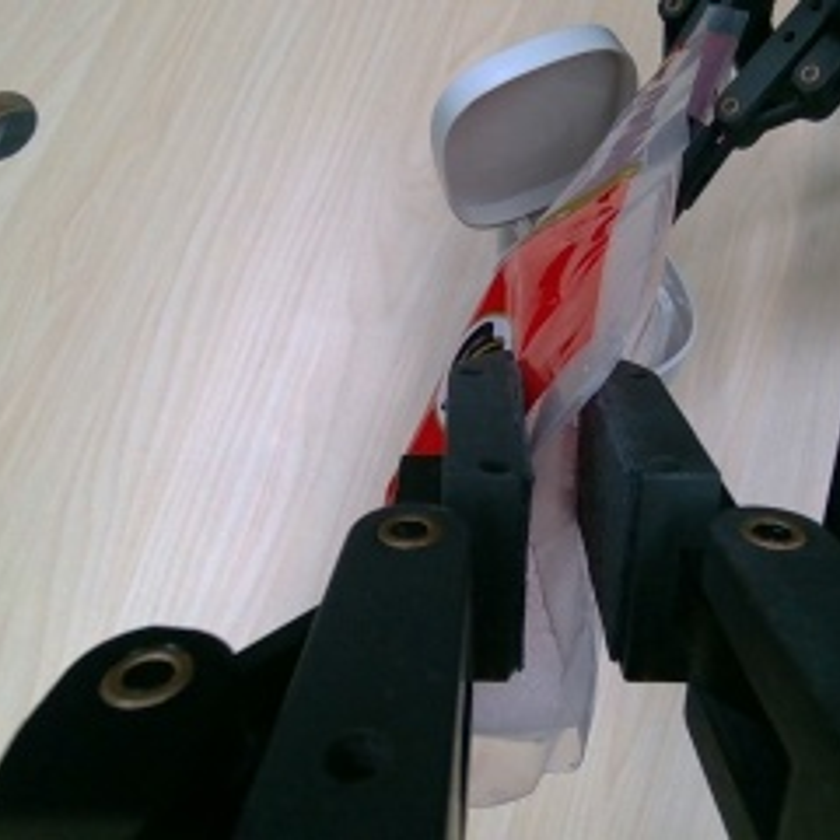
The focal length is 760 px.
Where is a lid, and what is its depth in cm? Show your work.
Pixel: (530, 106)
Edges: (438, 171), (636, 73)
Span in pixels = sqrt((636 - 438)**2 + (171 - 73)**2) = 221 px
Real span ~ 7.5 cm
Distance from the camera = focal length * real span / span in pixels = 760 * 7.5 / 221 = 25.8 cm
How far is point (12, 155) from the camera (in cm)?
45.2
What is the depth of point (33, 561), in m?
0.38
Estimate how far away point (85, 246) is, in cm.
43.2
